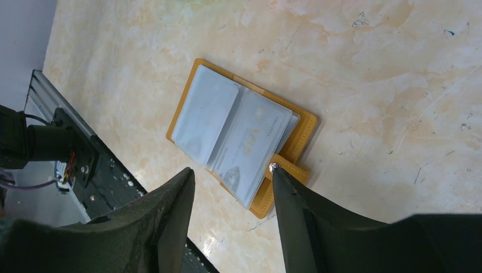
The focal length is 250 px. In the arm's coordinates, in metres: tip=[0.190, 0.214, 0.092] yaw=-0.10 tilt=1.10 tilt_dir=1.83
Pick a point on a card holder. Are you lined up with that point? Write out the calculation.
Card holder: pixel (239, 128)
Going straight down, the gripper lands at: (289, 170)
Offset right in the picture ≈ -0.045 m
Offset up in the picture ≈ 0.040 m
Picture right, in the arm's axes = (cos(yaw), sin(yaw)) = (cos(-0.10), sin(-0.10)) = (0.995, -0.100)
Picture up, in the arm's axes = (-sin(yaw), cos(yaw)) = (0.100, 0.995)
Move = offset right * picture right + offset up * picture up = -0.045 * (0.995, -0.100) + 0.040 * (0.100, 0.995) = (-0.041, 0.044) m
New position = tip + move = (0.190, 0.214) + (-0.041, 0.044) = (0.149, 0.258) m
Length of the move = sqrt((-0.041)^2 + 0.044^2) = 0.060 m
Lined up (within 0.02 m)? 0.060 >= 0.02, so no
